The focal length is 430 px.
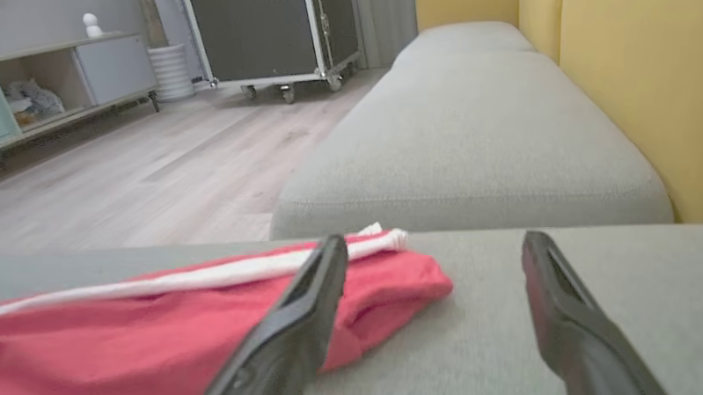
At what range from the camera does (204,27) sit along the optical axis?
2.668m

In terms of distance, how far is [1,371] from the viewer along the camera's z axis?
25.4 centimetres

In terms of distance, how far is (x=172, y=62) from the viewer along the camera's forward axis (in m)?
3.201

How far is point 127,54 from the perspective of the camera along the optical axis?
2.780 meters

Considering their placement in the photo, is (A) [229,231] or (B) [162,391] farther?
(A) [229,231]

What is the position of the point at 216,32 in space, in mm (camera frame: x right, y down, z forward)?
(-751, -940, 2661)

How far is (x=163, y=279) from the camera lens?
0.314 meters

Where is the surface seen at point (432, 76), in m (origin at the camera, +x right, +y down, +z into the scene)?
(0.208, -0.310, 1.108)

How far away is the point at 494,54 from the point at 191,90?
2.630 m

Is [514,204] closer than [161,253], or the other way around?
[161,253]

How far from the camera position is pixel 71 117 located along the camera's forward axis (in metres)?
2.461

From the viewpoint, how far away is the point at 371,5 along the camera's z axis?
343.6 cm

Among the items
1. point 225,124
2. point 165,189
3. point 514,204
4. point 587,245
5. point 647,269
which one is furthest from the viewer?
point 225,124

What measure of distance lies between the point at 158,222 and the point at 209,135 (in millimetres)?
949

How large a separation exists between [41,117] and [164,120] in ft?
1.909

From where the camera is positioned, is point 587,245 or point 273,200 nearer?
point 587,245

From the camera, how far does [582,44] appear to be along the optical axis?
1.047 m

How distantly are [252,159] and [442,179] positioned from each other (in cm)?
142.9

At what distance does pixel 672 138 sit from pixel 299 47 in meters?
2.306

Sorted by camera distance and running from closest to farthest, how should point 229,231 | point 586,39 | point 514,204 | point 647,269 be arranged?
point 647,269 → point 514,204 → point 586,39 → point 229,231

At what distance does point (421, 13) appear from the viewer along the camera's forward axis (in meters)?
2.603

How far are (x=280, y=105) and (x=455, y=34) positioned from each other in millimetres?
1159

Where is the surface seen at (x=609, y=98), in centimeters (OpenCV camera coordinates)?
(52.1, -20.5, 81.2)
